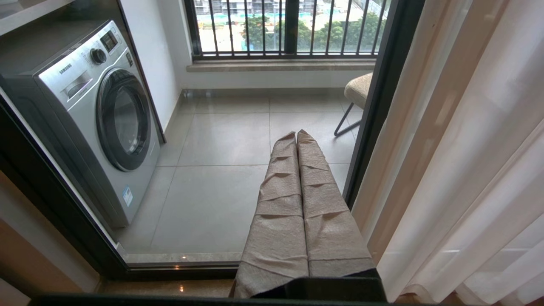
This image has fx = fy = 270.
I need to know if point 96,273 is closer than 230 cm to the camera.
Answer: yes
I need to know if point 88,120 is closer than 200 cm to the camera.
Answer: yes
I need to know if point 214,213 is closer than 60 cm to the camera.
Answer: no
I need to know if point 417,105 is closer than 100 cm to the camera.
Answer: yes
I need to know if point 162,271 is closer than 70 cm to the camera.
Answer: no
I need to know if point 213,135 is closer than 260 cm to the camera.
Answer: yes
